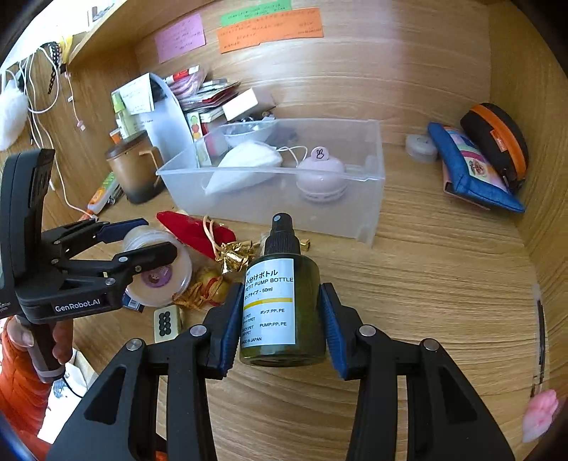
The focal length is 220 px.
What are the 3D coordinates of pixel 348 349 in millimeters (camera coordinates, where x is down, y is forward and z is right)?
(40, 68, 24)

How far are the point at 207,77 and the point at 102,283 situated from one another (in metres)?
0.468

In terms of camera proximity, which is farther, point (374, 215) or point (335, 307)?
point (374, 215)

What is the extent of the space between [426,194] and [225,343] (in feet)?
0.961

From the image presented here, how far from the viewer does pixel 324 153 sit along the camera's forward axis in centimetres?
23.4

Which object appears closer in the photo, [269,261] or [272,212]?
[269,261]

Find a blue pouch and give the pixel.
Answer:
[472, 170]

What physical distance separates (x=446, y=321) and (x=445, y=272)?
52 millimetres

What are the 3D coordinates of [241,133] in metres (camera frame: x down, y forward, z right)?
(-0.173, 0.338, -0.067)

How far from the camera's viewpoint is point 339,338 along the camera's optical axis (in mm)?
72

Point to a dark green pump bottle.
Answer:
(282, 312)

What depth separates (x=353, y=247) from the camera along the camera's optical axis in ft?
0.670

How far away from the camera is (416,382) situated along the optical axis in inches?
2.12

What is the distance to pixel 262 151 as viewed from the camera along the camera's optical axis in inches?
10.52

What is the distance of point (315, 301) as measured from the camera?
9.9 cm

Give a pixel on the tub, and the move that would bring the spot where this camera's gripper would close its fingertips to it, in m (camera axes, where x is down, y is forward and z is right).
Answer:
[177, 276], offset (-0.002, 0.041, -0.089)

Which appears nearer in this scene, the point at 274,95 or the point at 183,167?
the point at 183,167

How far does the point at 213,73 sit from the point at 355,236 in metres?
0.441

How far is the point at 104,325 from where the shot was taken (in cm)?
17.0

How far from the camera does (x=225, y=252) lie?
17.6cm
